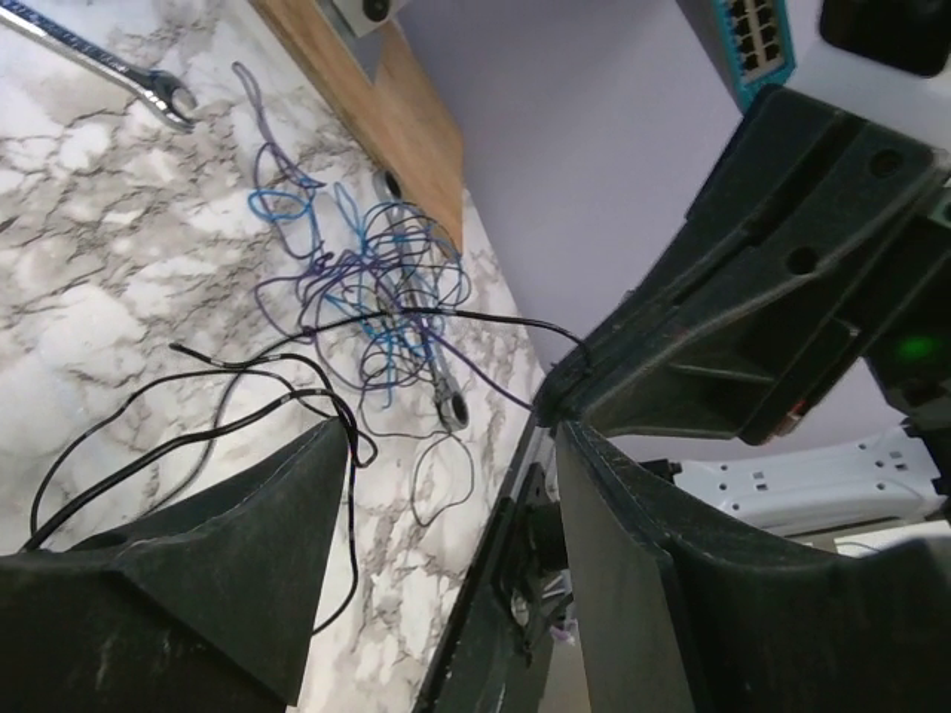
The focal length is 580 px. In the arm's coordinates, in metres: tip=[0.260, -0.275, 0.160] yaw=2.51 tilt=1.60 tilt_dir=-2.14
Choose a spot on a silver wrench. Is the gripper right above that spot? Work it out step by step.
Silver wrench: pixel (164, 92)
Where the gripper would land: (93, 556)
Error right in the picture ~ -0.078 m (measured in the arm's xy plane; from this camera angle, the point appears right of the landing spot)
Error up in the picture ~ 0.213 m
Picture right, in the arm's axes = (cos(yaw), sin(yaw)) = (cos(2.51), sin(2.51)) = (-0.807, 0.590)
Picture up, in the arm's axes = (-sin(yaw), cos(yaw)) = (-0.590, -0.807)
Move = error right * picture right + error up * picture up = -0.078 * (-0.807, 0.590) + 0.213 * (-0.590, -0.807) = (-0.063, -0.218) m
Target = tip + move = (0.260, -0.275) + (-0.063, -0.218) = (0.197, -0.493) m
Length of the move = sqrt((-0.063)**2 + (-0.218)**2) = 0.227 m
Lined up (within 0.02 m)? 0.227 >= 0.02, so no
